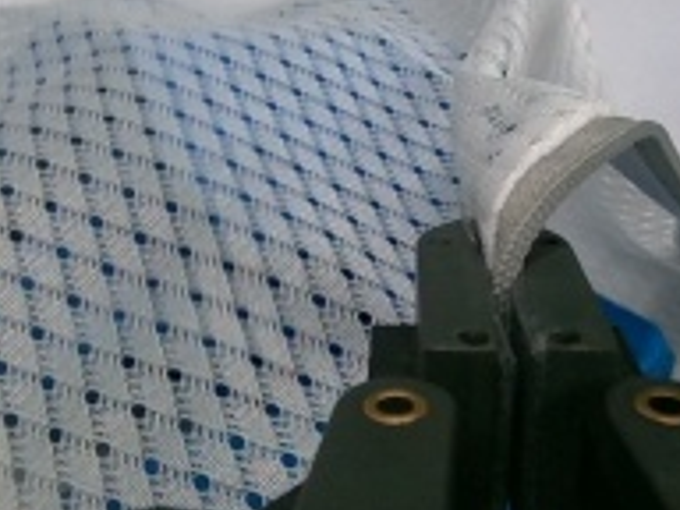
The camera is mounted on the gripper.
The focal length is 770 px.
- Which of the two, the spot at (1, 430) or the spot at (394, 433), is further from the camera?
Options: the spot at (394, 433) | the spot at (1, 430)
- the spot at (1, 430)
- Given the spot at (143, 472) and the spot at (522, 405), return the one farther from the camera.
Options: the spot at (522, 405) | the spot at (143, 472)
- the spot at (143, 472)
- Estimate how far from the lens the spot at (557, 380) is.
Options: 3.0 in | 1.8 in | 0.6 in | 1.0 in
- 3.0 in
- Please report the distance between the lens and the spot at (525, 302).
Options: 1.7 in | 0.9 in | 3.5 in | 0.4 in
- 3.5 in
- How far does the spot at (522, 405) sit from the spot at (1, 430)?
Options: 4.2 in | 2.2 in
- 4.2 in
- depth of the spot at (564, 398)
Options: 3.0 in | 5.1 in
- 3.0 in
